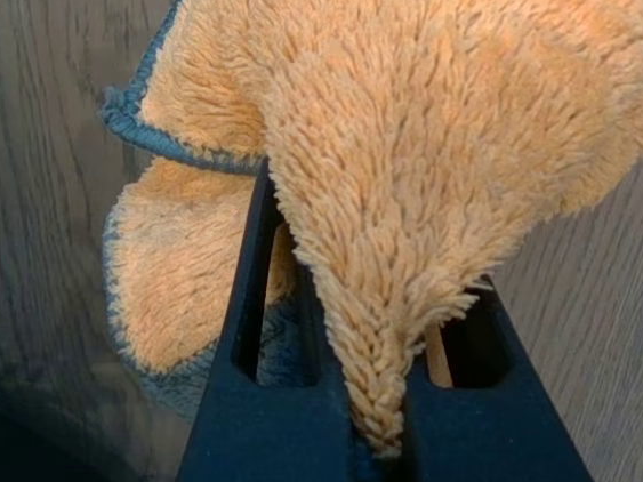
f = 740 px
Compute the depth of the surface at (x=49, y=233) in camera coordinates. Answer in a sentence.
In this image, the depth of the surface at (x=49, y=233) is roughly 46.0 centimeters.
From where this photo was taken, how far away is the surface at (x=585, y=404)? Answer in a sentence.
In camera coordinates, the surface at (x=585, y=404) has a depth of 50.6 centimeters.
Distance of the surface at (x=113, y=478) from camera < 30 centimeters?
No.
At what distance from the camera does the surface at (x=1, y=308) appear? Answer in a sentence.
The camera's distance to the surface at (x=1, y=308) comes out to 49.0 centimeters.
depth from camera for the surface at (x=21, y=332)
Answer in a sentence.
The estimated depth of the surface at (x=21, y=332) from the camera is 49.8 centimeters.
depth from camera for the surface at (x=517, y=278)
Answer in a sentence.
Measured from the camera, the surface at (x=517, y=278) is 45.6 centimeters away.
